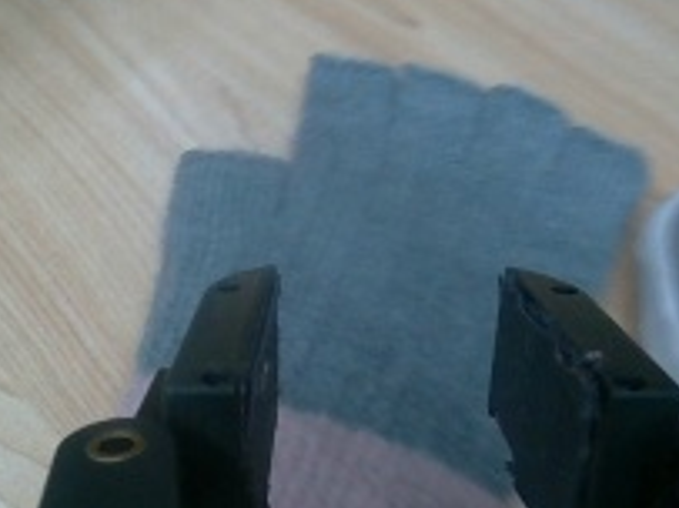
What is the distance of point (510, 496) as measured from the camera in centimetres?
15.3

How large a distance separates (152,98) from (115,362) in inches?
3.12

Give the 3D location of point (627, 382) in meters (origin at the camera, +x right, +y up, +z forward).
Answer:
(0.029, -0.013, 0.073)

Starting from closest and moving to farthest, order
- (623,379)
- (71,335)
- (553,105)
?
(623,379)
(71,335)
(553,105)

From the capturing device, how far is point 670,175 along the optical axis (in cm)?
20.0

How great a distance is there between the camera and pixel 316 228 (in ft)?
0.58

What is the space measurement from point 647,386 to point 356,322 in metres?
0.09

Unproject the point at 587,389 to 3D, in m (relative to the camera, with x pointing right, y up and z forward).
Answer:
(0.025, -0.014, 0.074)

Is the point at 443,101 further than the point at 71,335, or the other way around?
the point at 443,101

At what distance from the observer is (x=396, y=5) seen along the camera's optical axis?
22.8 cm

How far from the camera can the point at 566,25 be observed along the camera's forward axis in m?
0.23

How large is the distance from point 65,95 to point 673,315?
0.17 m

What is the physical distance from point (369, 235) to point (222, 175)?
41 mm

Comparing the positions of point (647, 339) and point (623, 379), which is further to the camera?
point (647, 339)

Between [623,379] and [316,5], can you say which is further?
[316,5]

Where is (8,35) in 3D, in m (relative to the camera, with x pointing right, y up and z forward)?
(-0.099, 0.065, 0.217)

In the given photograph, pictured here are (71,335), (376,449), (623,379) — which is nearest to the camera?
(623,379)

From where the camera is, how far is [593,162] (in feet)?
0.62

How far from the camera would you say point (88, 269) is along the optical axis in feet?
0.59

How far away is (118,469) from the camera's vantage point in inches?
2.50

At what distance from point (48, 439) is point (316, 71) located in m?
0.12

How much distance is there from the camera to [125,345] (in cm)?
17.1

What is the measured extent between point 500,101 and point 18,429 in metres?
0.14
